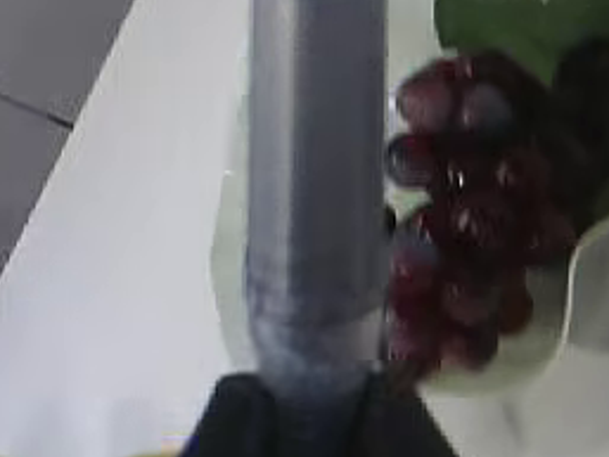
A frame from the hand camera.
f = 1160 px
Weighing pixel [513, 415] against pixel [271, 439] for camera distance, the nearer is pixel [271, 439].
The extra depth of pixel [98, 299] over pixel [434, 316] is 32.2 cm.
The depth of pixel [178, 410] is 56.4 cm.
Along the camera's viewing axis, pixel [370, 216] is 10.6 cm out.
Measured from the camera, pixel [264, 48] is 10.1 cm away.
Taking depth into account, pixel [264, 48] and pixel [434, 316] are 24.9 cm apart.
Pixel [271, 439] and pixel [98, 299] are 57.3 cm apart.
